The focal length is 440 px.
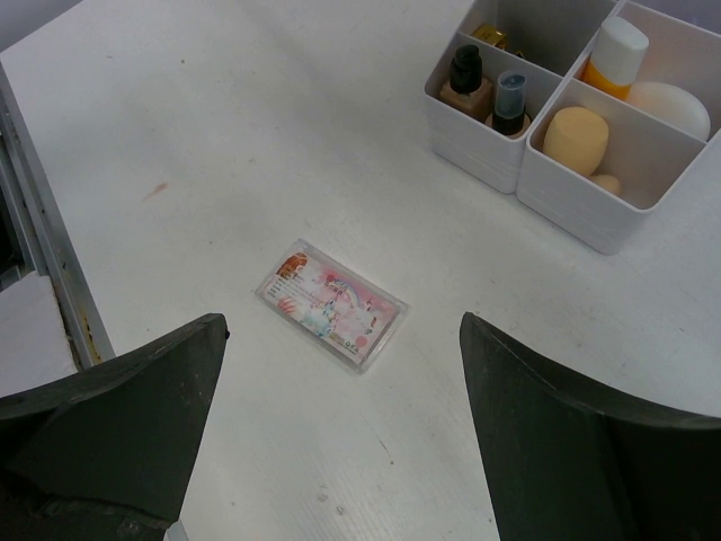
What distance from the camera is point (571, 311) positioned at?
0.325m

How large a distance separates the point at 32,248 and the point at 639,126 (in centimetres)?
56.6

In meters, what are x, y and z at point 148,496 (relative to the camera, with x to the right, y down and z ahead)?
(-0.048, 0.049, 0.098)

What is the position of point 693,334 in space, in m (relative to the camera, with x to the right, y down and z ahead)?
(0.230, 0.039, 0.302)

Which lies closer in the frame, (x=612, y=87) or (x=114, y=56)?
(x=612, y=87)

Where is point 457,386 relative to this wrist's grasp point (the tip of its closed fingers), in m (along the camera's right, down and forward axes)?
(0.077, 0.063, 0.172)

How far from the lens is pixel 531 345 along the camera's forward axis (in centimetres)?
32.2

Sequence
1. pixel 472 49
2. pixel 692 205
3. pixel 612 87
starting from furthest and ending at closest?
1. pixel 692 205
2. pixel 472 49
3. pixel 612 87

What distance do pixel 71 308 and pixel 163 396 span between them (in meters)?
0.400

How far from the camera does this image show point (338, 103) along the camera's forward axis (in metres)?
0.455

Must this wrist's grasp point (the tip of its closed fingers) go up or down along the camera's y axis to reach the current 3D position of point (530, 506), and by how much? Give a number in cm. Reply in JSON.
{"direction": "down", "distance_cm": 3.1}

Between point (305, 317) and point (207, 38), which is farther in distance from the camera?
point (207, 38)

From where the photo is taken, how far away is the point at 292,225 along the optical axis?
406mm

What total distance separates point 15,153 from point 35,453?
63.4 cm

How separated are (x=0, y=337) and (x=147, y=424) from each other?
1.472 ft

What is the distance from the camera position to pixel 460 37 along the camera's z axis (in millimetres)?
334

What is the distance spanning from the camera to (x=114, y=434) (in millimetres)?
84

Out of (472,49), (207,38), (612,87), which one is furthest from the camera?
(207,38)

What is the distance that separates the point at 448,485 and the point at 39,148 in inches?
23.12

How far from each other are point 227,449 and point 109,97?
1.498ft

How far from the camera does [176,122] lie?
495 mm

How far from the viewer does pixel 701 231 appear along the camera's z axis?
328 millimetres

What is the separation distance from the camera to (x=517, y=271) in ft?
1.134

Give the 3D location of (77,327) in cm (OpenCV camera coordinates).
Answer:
(-27.1, 4.8, 41.8)

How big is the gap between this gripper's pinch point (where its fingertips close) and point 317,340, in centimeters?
21.2

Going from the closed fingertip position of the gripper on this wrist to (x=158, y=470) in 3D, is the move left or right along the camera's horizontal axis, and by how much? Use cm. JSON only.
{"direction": "left", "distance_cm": 4.1}

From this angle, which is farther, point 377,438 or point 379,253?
point 379,253
